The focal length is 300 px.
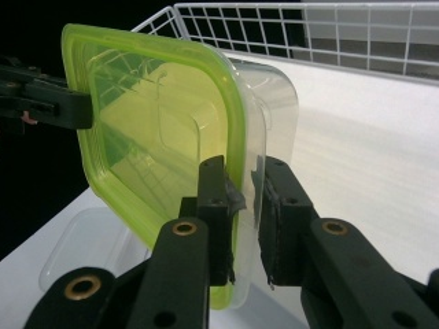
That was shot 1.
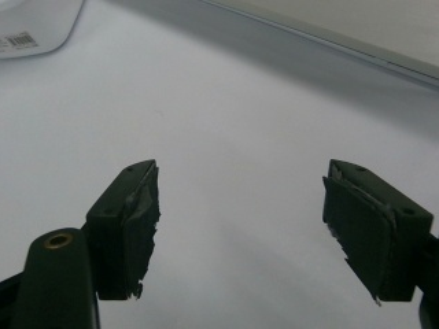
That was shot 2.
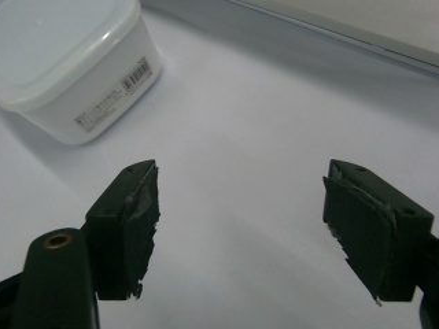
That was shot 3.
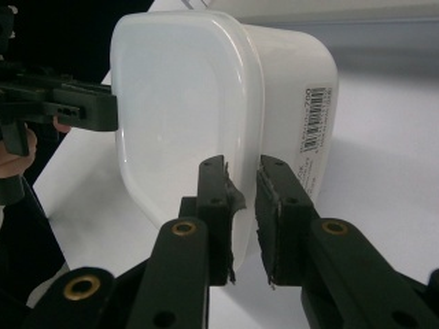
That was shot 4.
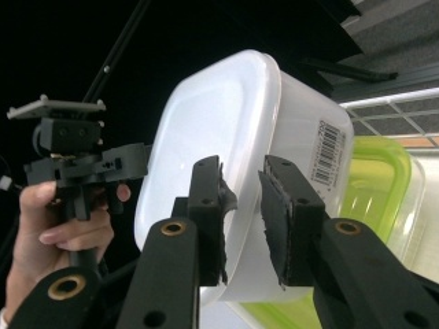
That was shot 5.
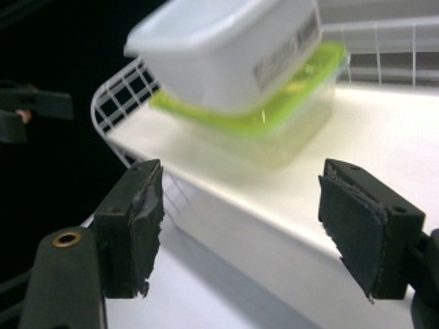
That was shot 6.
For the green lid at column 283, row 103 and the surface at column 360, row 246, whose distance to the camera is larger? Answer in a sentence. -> It's the green lid at column 283, row 103.
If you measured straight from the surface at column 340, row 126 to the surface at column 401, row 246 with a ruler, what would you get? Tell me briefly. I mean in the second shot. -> roughly 14.8 centimetres
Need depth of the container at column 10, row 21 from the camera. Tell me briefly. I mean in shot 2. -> 26.6 centimetres.
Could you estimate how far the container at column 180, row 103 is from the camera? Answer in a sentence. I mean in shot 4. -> The container at column 180, row 103 sits about 14.8 centimetres away.
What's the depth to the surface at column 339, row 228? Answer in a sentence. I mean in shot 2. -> The depth is 9.0 centimetres.
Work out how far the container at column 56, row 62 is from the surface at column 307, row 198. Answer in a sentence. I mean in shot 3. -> That's roughly 17.4 centimetres.
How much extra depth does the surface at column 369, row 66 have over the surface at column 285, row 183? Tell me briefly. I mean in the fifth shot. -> Something like 138.0 centimetres.
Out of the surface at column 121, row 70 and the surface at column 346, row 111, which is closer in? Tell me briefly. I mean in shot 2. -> Closer: the surface at column 346, row 111
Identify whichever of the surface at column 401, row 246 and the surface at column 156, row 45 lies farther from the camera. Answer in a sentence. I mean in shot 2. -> The surface at column 156, row 45 lies farther out.
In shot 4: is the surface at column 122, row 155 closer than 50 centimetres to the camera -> Yes.
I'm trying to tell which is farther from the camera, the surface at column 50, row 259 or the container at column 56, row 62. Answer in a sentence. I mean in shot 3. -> It's the container at column 56, row 62.
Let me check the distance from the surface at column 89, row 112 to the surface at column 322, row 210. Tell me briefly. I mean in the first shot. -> approx 29.2 centimetres
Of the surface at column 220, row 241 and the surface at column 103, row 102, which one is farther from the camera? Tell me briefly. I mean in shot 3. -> Probably the surface at column 103, row 102.
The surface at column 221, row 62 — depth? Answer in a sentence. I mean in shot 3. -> That's 23.9 centimetres.
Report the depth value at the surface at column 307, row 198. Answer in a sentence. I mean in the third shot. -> It's 18.0 centimetres away.
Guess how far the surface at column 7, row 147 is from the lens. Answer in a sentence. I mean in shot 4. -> It's roughly 20.0 centimetres from the lens.
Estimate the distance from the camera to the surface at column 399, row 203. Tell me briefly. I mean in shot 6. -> Close to 7.3 centimetres.
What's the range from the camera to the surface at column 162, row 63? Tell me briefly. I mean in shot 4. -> Depth: 15.5 centimetres.
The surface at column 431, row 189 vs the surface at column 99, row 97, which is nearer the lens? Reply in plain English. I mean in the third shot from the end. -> The surface at column 431, row 189, by the look of it.
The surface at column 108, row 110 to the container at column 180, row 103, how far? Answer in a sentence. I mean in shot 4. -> It's about 6.9 centimetres.
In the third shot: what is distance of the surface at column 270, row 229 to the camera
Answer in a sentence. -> The camera is 17.6 centimetres from the surface at column 270, row 229.
